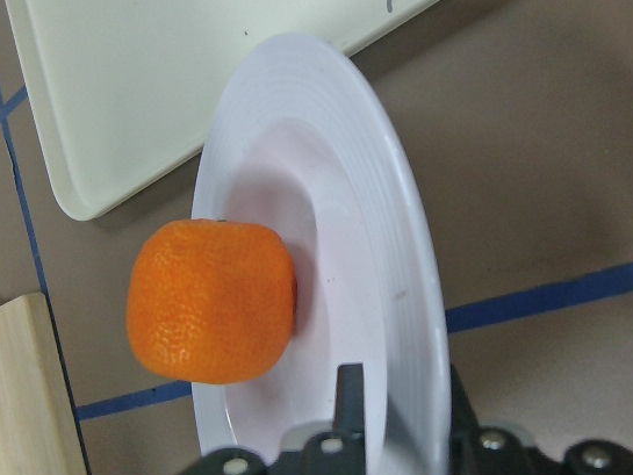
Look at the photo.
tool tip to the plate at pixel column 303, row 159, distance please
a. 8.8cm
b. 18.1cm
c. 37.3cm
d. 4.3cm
a. 8.8cm
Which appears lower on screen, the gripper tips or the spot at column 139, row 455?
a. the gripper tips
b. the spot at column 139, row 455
b. the spot at column 139, row 455
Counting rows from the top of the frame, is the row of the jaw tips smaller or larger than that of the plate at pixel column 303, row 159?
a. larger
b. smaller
a. larger
